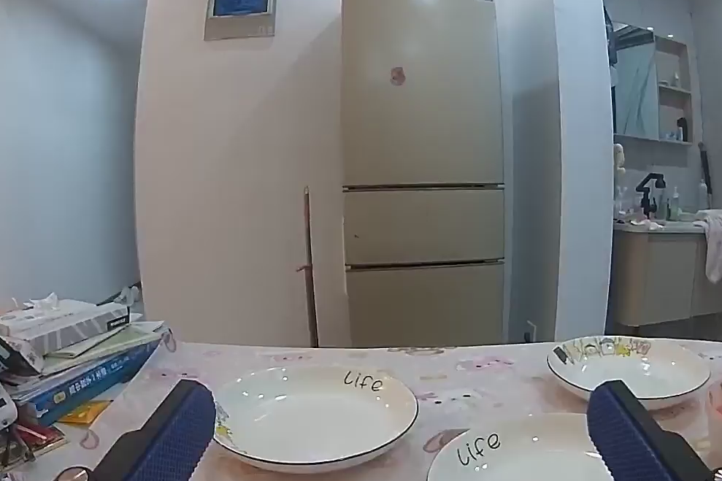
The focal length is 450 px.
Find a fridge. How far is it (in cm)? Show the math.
Location: (421, 68)
Edge pixels: (341, 150), (502, 147)
Span in pixels = sqrt((502 - 341)**2 + (150 - 147)**2) = 161 px
Actual span ~ 51.4 cm
Depth = focal length * actual span / span in pixels = 450 * 51.4 / 161 = 143.7 cm
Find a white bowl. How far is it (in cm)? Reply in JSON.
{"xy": [283, 417], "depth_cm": 42.0}
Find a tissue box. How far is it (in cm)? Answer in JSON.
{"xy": [47, 328], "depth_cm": 41.7}
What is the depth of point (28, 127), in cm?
209.7
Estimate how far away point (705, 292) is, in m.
1.696
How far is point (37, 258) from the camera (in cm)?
229.0
